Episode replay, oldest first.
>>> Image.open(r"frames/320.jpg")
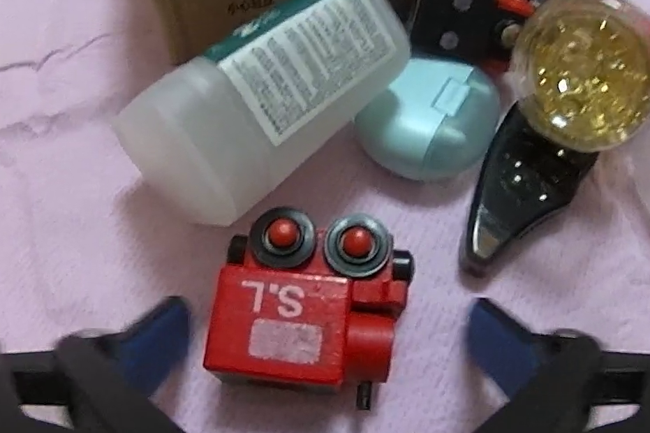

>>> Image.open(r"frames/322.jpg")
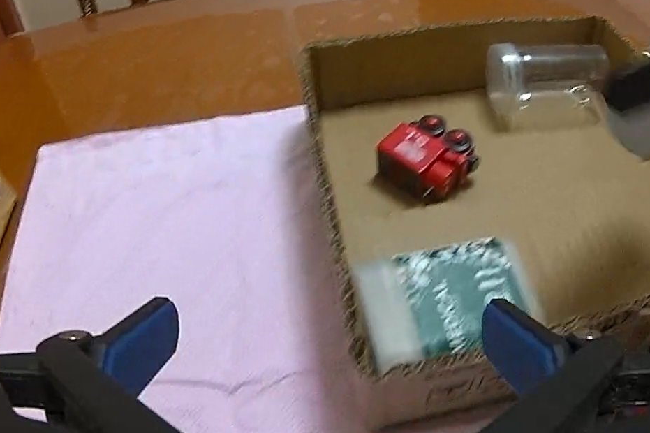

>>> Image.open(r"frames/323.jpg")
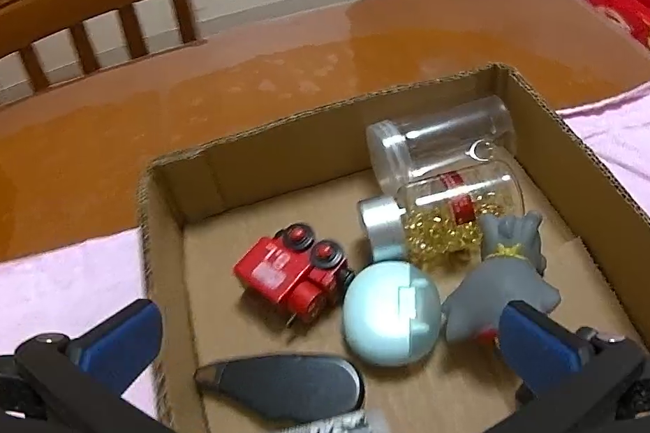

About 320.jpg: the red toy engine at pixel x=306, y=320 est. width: 50 mm
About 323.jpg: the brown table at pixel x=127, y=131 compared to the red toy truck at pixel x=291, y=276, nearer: The red toy truck
